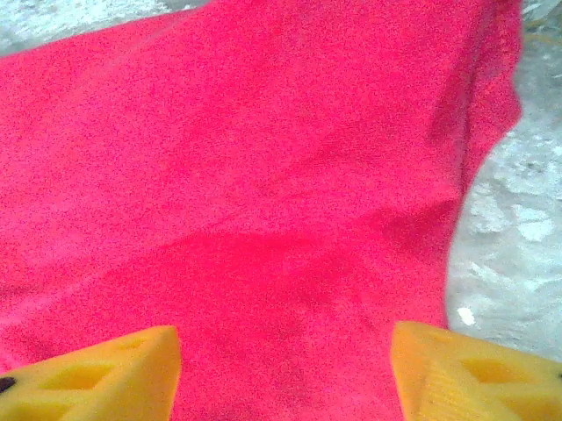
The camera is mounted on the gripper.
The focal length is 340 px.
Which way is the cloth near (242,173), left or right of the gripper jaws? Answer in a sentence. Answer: To reach the cloth near (242,173), the hand has to go left.
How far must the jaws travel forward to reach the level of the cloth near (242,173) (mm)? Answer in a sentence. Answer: Projected onto the approach axis, the distance from the fingertips to the cloth near (242,173) comes to 63mm.
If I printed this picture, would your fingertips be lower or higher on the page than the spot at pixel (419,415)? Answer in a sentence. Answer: The fingertips are higher in the picture.
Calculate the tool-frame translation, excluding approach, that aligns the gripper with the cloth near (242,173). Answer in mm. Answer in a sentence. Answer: Aligning the claw with the cloth near (242,173) in the gripper's frame takes 17mm to the left and 26mm up.
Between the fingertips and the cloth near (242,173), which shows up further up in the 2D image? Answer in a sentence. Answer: In the 2D image, the cloth near (242,173) appears further up.
